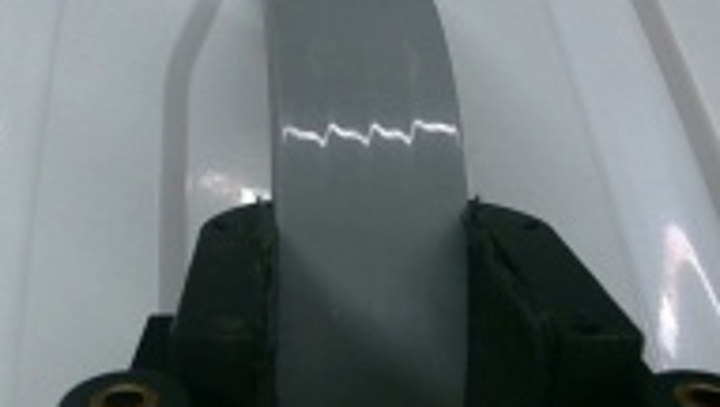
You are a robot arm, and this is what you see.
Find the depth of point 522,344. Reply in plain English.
8.2 cm from the camera.
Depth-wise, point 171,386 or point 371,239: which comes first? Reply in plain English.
It looks like point 171,386 is nearer.
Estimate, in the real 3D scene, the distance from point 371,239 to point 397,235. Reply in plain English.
Somewhere around 0.4 cm.
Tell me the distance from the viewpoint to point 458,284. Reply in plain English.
10.8 cm.
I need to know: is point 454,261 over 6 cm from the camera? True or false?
true
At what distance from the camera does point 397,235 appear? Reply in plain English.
I'd say 10.8 cm.
